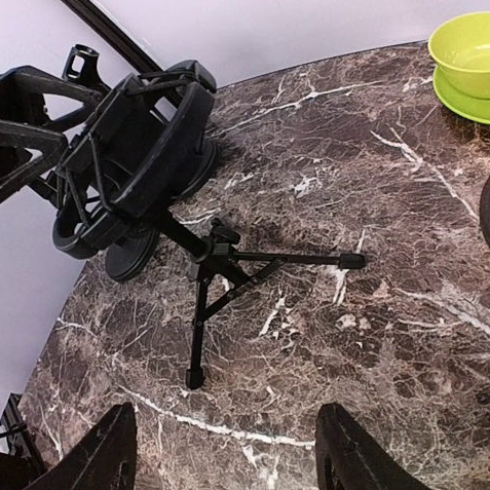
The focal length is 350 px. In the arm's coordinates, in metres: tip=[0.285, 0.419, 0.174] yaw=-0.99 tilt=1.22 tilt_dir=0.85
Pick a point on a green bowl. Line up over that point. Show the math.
Green bowl: at (479, 48)
Spot straight below the gripper: (369, 446)
Error right in the picture ≈ 0.232 m
Error up in the picture ≈ 0.305 m
Picture right, in the arm's axes = (cos(yaw), sin(yaw)) = (cos(-0.99), sin(-0.99)) = (0.549, -0.836)
Picture up, in the arm's axes = (-sin(yaw), cos(yaw)) = (0.836, 0.549)
Move = error right * picture right + error up * picture up = 0.232 * (0.549, -0.836) + 0.305 * (0.836, 0.549) = (0.382, -0.027) m
New position = tip + move = (0.285, 0.419) + (0.382, -0.027) = (0.667, 0.392) m
Distance to move = sqrt(0.382^2 + (-0.027)^2) = 0.383 m
Lined up already (within 0.02 m)? 0.383 >= 0.02, so no
